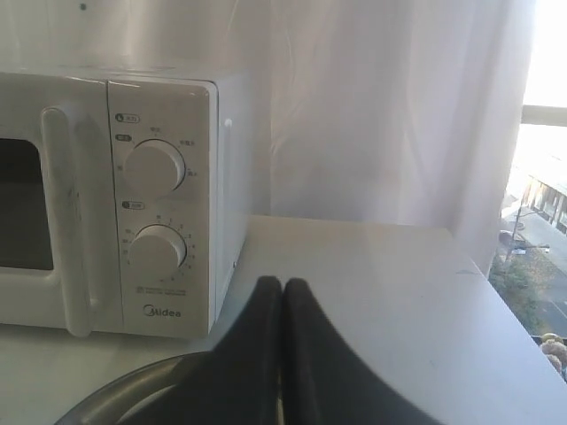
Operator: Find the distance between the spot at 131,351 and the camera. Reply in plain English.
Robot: Maybe 0.418 m.
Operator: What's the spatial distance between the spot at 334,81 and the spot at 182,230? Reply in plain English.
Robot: Looks like 0.475 m.
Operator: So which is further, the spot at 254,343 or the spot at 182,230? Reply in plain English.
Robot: The spot at 182,230, it's more distant.
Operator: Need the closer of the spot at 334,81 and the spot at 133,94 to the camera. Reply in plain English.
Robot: Should be the spot at 133,94.
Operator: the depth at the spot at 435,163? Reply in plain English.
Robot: The depth is 0.785 m.
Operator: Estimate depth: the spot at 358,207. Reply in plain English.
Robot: Around 0.812 m.
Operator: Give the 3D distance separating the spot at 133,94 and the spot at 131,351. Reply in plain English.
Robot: It's about 0.243 m.
